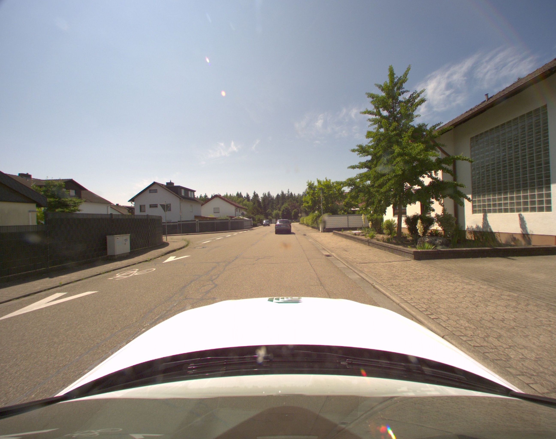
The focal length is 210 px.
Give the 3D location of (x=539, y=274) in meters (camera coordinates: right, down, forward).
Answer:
(5.89, 1.27, 4.76)

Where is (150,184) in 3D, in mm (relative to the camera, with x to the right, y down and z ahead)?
(-22138, -5607, 34936)

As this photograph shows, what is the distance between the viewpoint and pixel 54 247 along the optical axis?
708 centimetres

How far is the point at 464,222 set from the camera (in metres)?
11.5

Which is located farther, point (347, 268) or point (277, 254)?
point (277, 254)

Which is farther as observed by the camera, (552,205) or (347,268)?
(552,205)

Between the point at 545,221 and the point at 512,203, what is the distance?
1.44 metres

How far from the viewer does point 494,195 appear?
9.96 metres

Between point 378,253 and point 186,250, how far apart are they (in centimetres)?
972

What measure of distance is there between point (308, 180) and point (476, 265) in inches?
886

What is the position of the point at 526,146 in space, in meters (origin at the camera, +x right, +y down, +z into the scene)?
(9.95, -2.88, 8.48)

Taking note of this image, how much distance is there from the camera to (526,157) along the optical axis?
8.47 metres

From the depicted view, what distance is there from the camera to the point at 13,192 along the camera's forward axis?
37.0 feet

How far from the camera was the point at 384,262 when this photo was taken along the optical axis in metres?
6.72

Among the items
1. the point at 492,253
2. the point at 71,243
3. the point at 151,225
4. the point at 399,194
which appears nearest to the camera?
the point at 492,253

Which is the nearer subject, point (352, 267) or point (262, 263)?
point (352, 267)

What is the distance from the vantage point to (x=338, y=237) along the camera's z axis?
15325 millimetres

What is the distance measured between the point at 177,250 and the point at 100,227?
360cm

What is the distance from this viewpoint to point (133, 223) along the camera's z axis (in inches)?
426

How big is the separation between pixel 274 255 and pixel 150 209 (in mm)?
34846

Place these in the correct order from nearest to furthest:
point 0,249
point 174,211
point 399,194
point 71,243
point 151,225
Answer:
point 0,249 < point 71,243 < point 399,194 < point 151,225 < point 174,211

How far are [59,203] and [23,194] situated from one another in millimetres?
9379

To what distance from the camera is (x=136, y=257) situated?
958 cm
